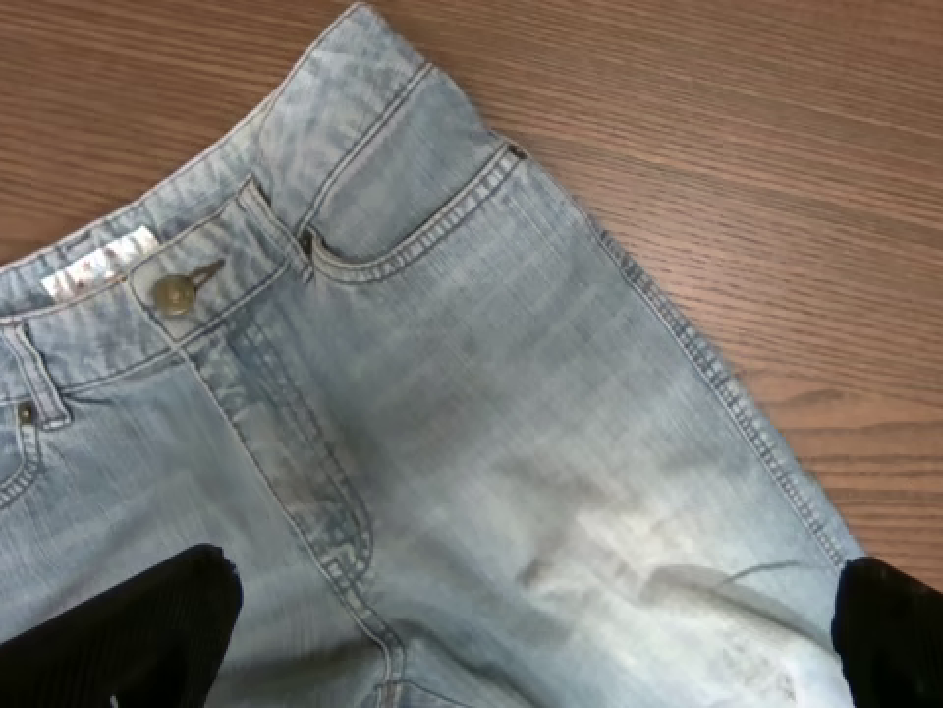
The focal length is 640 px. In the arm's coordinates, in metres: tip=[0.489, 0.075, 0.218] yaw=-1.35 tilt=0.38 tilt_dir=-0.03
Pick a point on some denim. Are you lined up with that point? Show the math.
Denim: at (431, 413)
Going straight down, the gripper lands at: (490, 383)
Offset right in the image: about -0.029 m
Offset up in the image: about -0.016 m
Image right, in the arm's axes = (cos(yaw), sin(yaw)) = (cos(-1.35), sin(-1.35)) = (0.219, -0.976)
Image up, in the arm's axes = (-sin(yaw), cos(yaw)) = (0.976, 0.219)
Move = offset right * image right + offset up * image up = -0.029 * (0.219, -0.976) + (-0.016) * (0.976, 0.219) = (-0.022, 0.025) m
Target = tip + move = (0.489, 0.075) + (-0.022, 0.025) = (0.467, 0.100) m
Length of the move = sqrt((-0.022)^2 + 0.025^2) = 0.033 m
Lined up (within 0.02 m)? 0.033 >= 0.02, so no
